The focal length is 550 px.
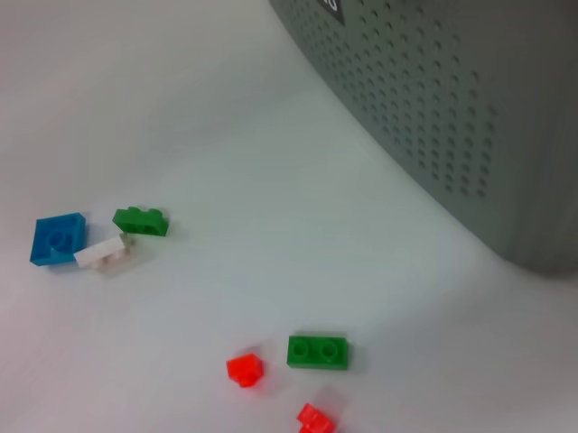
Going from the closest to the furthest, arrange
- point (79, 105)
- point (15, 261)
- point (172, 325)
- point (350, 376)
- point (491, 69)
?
point (491, 69) → point (350, 376) → point (172, 325) → point (15, 261) → point (79, 105)

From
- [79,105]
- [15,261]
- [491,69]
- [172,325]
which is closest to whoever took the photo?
[491,69]

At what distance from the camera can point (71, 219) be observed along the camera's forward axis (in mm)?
369

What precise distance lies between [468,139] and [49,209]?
0.975 feet

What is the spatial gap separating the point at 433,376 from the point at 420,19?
173 mm

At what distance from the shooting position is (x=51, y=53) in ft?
1.546

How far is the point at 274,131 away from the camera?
37.5cm

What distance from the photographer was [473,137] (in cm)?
22.8

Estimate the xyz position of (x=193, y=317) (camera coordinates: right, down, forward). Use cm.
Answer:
(-6.0, 6.0, 32.8)

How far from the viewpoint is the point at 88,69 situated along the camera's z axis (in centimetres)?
45.0

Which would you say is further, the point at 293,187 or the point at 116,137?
the point at 116,137

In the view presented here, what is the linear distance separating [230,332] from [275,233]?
0.066 meters

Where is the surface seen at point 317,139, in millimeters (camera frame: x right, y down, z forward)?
(15, -53, 363)

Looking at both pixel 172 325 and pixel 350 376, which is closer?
pixel 350 376

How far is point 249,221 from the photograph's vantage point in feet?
1.142

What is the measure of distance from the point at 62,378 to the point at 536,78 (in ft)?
0.990

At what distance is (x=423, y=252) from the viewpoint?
310 mm

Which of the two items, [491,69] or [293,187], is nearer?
[491,69]

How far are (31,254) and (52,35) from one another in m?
0.223

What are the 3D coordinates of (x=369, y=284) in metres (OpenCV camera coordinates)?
(0.043, 0.037, 0.309)

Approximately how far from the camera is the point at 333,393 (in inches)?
11.34

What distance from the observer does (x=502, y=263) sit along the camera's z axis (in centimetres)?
29.6

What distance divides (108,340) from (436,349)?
193 millimetres
